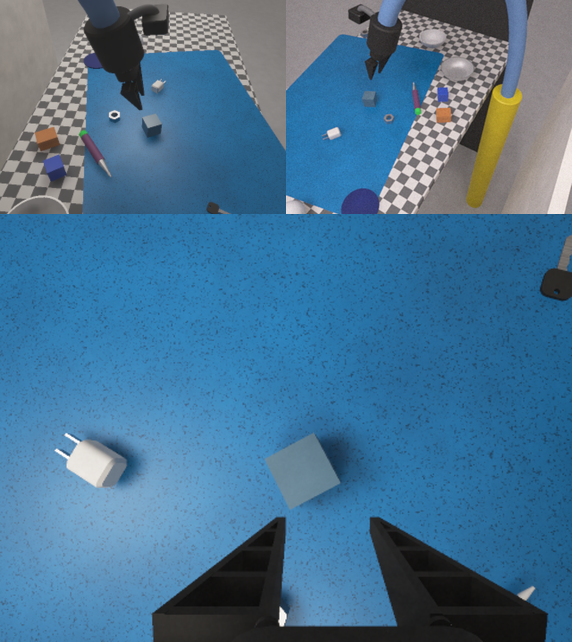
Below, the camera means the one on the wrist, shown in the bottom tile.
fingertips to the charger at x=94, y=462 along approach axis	10.8 centimeters.
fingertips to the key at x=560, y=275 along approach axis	12.6 centimeters.
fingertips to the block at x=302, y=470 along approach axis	7.8 centimeters.
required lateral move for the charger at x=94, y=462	Left.
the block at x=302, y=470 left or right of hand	Left.
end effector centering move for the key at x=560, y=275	Right: 16.5 centimeters and up: 12.4 centimeters.
